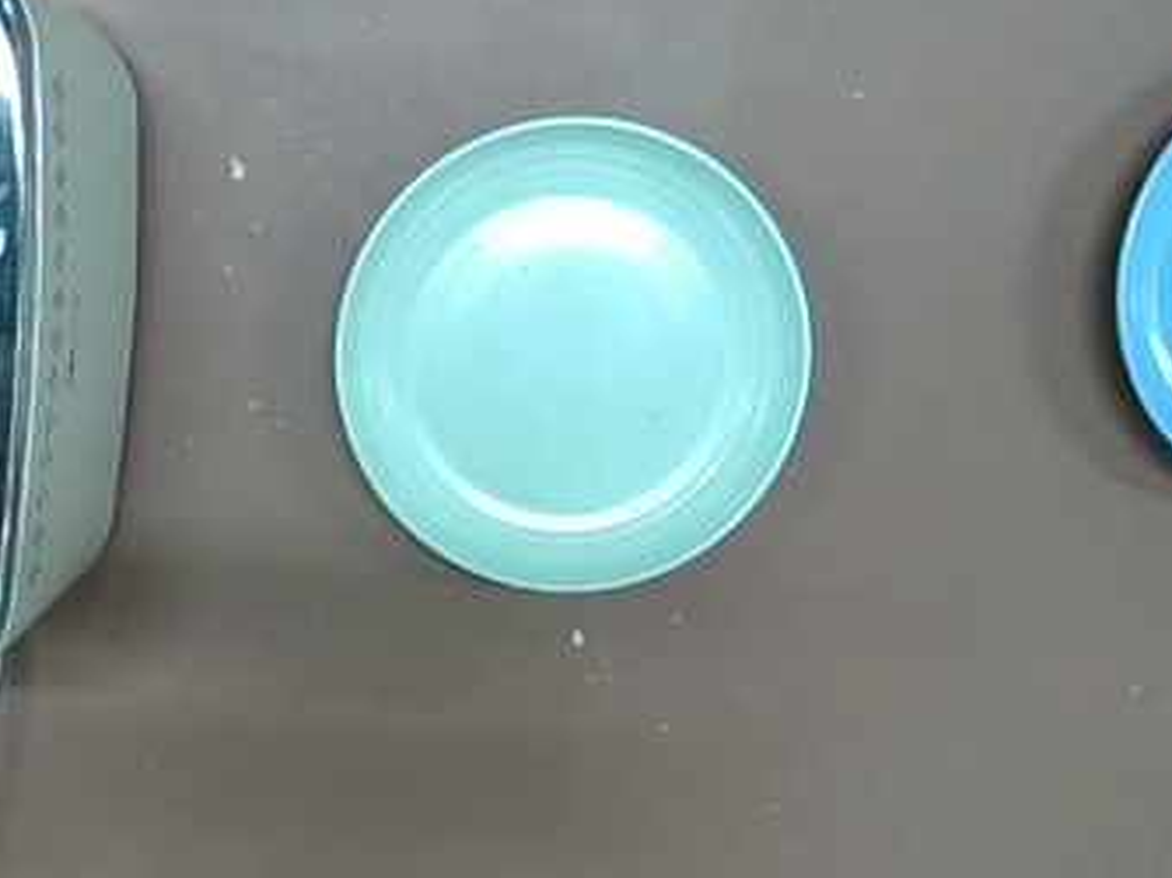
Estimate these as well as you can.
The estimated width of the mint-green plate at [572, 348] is 7.8 inches.
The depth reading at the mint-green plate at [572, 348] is 22.9 inches.
